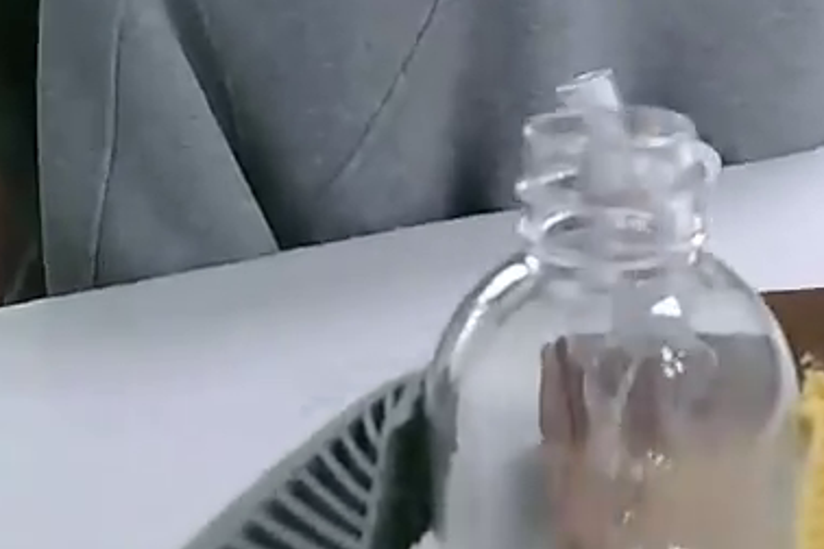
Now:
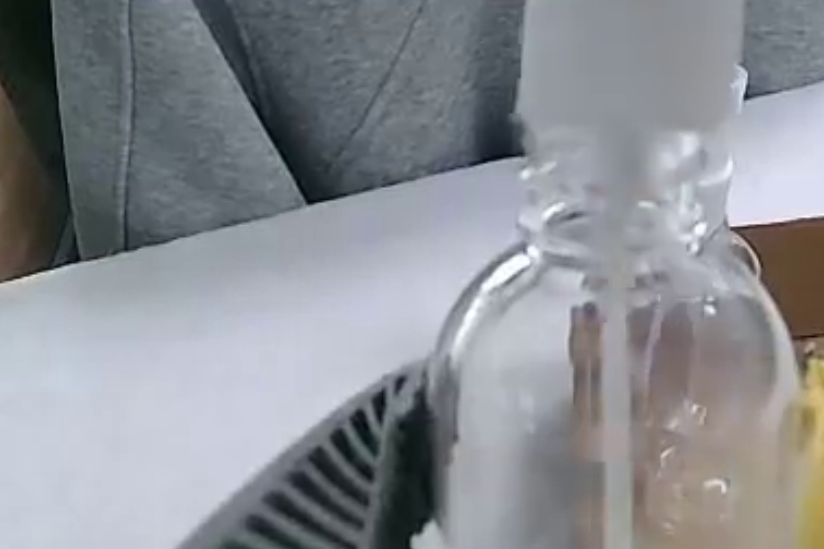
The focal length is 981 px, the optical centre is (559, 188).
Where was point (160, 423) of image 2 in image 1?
[123, 465]
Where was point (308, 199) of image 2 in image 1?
[282, 245]
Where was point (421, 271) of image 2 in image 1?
[392, 322]
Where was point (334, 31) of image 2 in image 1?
[318, 83]
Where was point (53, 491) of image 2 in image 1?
[12, 529]
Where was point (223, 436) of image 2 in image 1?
[187, 481]
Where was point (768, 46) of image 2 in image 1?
[740, 118]
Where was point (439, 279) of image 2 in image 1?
[409, 331]
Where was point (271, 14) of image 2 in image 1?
[258, 62]
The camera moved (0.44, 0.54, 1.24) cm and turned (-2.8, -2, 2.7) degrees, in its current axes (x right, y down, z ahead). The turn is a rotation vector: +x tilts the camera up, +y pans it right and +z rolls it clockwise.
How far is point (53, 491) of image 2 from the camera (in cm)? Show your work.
Same point in image 1: (12, 529)
Lens distortion: small
With the camera's turn undone = (12, 529) rotated by (2.8, 2, -2.7) degrees = (79, 494)
Shift in x = 79 - 53 = 26 px
Pixels from centre = 79 - 559 = -480 px
Depth = (focal length × move right - pixels from centre × move ahead) / shift = (981 × 0.44 - (-480) × 1.24) / 26 = (431.64 - (-595.2)) / 26 = 1026.84 / 26 = 39.5 cm
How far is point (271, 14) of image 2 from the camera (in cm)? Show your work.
Same point in image 1: (258, 62)
Lens distortion: small
With the camera's turn undone = (258, 62) rotated by (2.8, 2, -2.7) degrees = (286, 28)
Shift in x = 286 - 271 = 15 px
Pixels from centre = 286 - 559 = -273 px
Depth = (focal length × move right - pixels from centre × move ahead) / shift = (981 × 0.44 - (-273) × 1.24) / 15 = (431.64 - (-338.52)) / 15 = 770.16 / 15 = 51.3 cm
